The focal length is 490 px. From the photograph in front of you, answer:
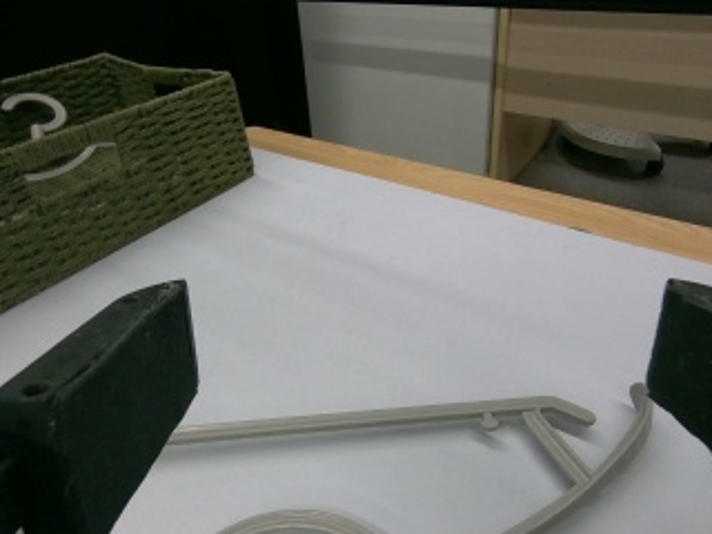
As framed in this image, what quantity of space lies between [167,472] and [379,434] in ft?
0.40

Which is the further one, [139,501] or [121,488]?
[139,501]

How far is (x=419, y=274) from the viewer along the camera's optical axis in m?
0.41

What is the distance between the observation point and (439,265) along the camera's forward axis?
0.41m

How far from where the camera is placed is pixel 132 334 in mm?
72

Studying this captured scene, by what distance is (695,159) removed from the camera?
176.2 cm

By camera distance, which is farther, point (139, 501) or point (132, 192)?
point (132, 192)

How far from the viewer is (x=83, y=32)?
3.736ft

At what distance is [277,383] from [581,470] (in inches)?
7.47

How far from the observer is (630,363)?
0.31 metres

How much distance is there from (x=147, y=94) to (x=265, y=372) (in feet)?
1.55

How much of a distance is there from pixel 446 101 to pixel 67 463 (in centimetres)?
163.4

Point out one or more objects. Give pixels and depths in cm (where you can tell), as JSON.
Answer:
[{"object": "basket", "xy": [74, 167], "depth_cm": 43.1}, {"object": "hanger", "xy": [397, 421]}]

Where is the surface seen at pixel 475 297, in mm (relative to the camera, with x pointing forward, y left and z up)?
(376, -94, -24)

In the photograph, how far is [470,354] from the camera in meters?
0.33

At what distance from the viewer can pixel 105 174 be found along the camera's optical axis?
0.45 m

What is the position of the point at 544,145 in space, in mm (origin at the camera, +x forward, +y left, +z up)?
(1963, -779, 502)

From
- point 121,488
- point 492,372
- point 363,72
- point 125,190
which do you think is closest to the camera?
point 121,488
